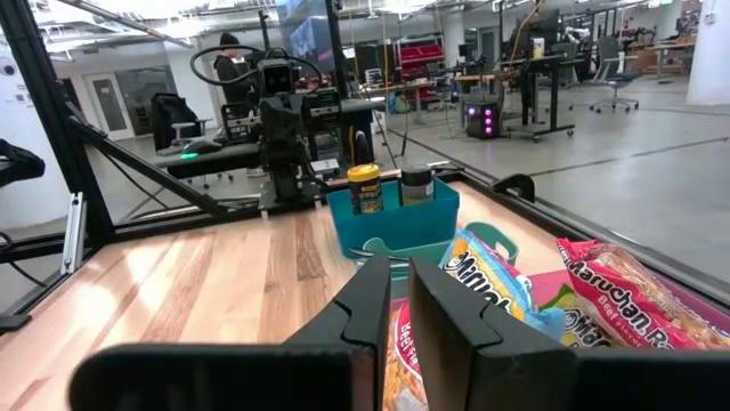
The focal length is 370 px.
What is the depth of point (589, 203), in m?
2.682
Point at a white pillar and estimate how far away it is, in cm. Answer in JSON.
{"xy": [34, 199], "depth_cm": 317.8}
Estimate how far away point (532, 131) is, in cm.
455.1
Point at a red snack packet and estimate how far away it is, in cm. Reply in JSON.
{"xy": [630, 303], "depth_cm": 19.5}
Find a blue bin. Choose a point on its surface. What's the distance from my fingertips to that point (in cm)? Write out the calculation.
Where the fingertips would meet: at (400, 270), depth ≈ 10.9 cm
Blue bin: at (414, 226), depth ≈ 52.4 cm
Forward = object depth - fingertip depth = 52.4 - 10.9 = 41.5 cm
Right of the fingertips ≈ 6.0 cm
Down from the fingertips ≈ 0.9 cm
Distance = sqrt(forward^2 + right^2 + down^2) = sqrt(41.5^2 + 6.0^2 + 0.9^2) = 41.9 cm
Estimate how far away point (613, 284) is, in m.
0.205
